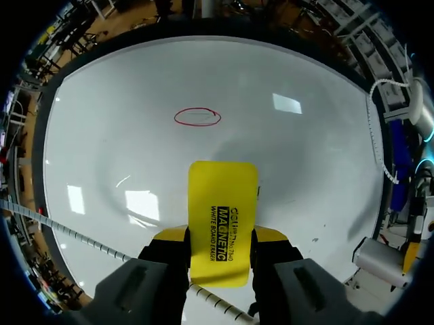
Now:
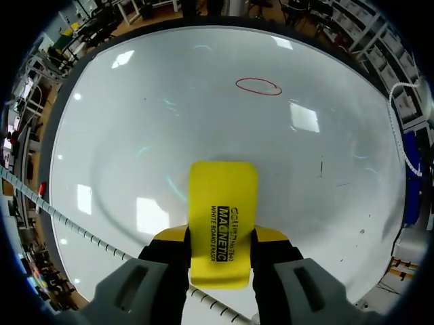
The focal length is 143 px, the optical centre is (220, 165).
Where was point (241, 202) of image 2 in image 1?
moved
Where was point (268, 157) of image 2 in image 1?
hidden
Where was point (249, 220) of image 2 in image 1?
moved
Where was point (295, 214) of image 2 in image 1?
hidden
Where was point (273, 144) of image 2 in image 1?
hidden
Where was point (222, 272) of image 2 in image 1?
moved
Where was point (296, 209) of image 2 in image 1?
hidden
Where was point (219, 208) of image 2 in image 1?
moved
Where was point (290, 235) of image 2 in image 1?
hidden
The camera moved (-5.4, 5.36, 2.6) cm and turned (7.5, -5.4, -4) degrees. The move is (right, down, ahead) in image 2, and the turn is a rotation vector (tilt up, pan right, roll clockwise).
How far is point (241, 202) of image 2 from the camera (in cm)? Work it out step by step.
In image 1: it moved, so can't triangulate
Depth ≈ 9.0 cm
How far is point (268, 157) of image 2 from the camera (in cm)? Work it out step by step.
In image 1: hidden, so can't triangulate
Depth ≈ 12.8 cm
